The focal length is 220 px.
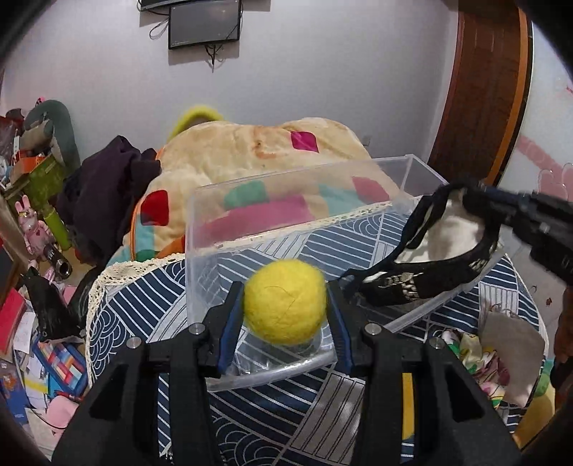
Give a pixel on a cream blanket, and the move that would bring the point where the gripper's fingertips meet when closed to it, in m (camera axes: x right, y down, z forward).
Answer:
(251, 151), offset (-0.097, -0.255, 0.436)

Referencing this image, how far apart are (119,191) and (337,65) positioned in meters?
1.46

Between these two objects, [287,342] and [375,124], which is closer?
[287,342]

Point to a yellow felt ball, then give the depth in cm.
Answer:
(285, 300), 9.8 cm

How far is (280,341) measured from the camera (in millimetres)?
98

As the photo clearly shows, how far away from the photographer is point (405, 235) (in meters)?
0.15

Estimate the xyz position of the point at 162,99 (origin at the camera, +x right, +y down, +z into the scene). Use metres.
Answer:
(-0.736, -0.782, 0.972)

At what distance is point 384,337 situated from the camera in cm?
6.9

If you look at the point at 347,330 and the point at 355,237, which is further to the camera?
the point at 355,237

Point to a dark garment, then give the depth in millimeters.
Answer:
(107, 179), 381 millimeters

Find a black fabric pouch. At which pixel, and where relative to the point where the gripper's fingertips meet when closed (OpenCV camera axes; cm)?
[429,272], offset (8.5, -1.1, -2.1)

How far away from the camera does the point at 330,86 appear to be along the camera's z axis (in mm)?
1246

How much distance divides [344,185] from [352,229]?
52mm

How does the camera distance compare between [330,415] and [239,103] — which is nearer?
[330,415]

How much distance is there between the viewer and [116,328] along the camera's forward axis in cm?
15.5

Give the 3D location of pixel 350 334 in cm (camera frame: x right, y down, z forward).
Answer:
(2.5, 3.9, 7.6)

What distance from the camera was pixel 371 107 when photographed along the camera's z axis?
4.698 feet

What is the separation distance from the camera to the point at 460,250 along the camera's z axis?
0.11 metres

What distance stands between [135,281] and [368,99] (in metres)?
1.77

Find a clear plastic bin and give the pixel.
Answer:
(200, 229)

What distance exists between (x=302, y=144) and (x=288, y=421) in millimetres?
636

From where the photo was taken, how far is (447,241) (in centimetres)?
12.1

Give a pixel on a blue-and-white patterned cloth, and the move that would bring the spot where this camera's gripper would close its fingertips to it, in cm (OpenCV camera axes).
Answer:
(143, 308), offset (-14.1, 4.1, 4.3)
